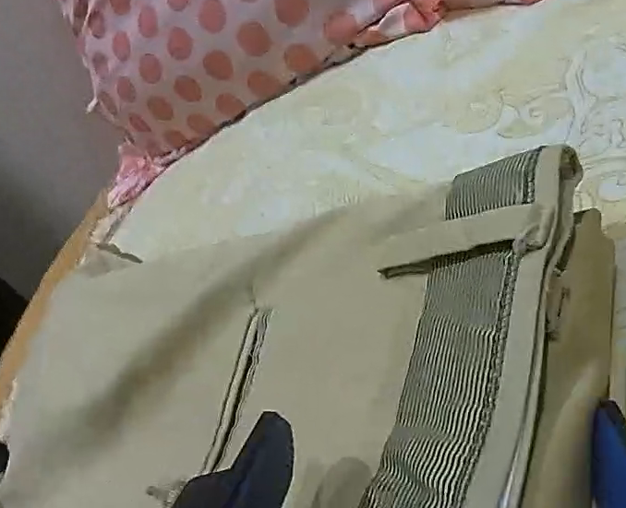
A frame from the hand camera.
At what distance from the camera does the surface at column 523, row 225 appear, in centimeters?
It's 11.4 cm away.
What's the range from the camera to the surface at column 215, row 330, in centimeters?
18.5 cm.
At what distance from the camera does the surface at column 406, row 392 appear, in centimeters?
Roughly 11.0 cm.
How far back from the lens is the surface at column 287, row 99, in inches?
That's 16.1 in.
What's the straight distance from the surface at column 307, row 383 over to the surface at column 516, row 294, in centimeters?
It comes to 5.7 cm.
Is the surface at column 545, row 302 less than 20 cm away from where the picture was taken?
yes
